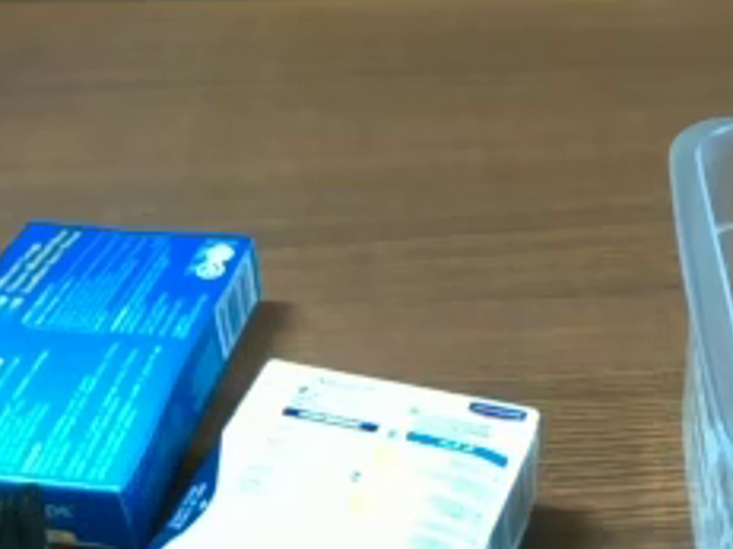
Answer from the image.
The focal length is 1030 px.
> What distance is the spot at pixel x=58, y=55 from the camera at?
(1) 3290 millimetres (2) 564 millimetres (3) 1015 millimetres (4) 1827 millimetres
(2)
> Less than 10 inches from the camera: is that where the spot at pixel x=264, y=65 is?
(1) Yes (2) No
(2)
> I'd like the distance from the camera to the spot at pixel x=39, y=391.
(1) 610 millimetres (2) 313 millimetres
(2)
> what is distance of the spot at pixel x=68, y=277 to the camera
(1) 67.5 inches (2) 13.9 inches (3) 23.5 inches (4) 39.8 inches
(2)
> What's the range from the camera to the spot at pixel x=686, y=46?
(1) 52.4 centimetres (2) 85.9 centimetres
(1)
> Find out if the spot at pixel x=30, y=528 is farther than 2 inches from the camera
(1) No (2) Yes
(2)
